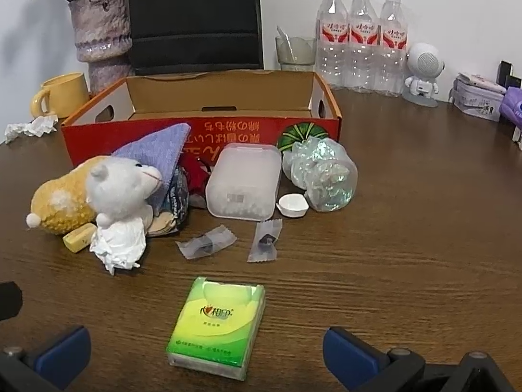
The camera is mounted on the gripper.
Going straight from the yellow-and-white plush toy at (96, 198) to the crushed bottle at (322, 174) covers 8.0 inches.
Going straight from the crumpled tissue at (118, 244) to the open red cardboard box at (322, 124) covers 9.6 inches.
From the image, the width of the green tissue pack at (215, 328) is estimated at 2.1 inches.
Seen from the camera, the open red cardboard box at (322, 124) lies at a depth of 13.9 inches.
